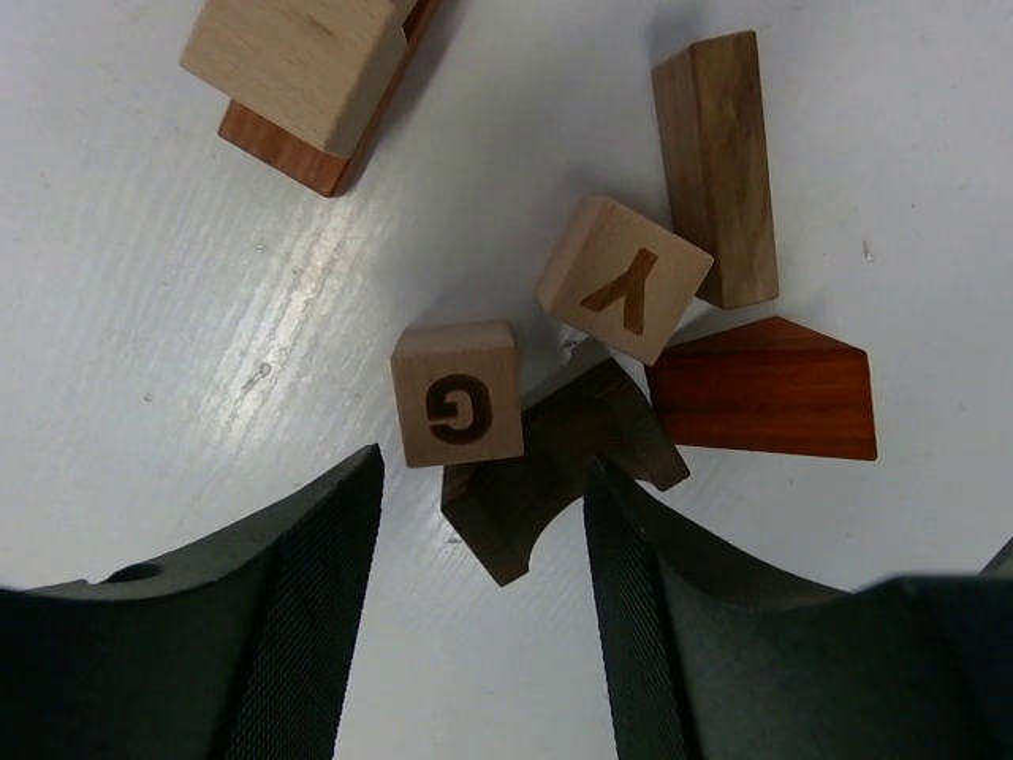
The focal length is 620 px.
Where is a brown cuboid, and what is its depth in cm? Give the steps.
Pixel: (716, 167)
Edge pixels: (702, 41), (728, 309)
Size in the image = √((728 - 702)² + (309 - 41)²) = 269 px
Real size ≈ 5.9 cm
Depth = focal length × real size / size in the image = 620 × 5.9 / 269 = 13.6 cm
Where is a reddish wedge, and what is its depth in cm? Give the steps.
Pixel: (763, 388)
Edge pixels: (646, 374), (871, 393)
Size in the image = √((871 - 646)² + (393 - 374)²) = 226 px
Real size ≈ 5.8 cm
Depth = focal length × real size / size in the image = 620 × 5.8 / 226 = 15.9 cm
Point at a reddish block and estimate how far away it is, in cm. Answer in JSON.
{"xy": [285, 152], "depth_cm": 14.5}
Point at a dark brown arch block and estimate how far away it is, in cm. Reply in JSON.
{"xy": [537, 483], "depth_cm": 17.3}
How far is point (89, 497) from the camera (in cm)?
18.3
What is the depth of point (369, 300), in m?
0.17
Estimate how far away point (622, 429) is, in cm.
15.8
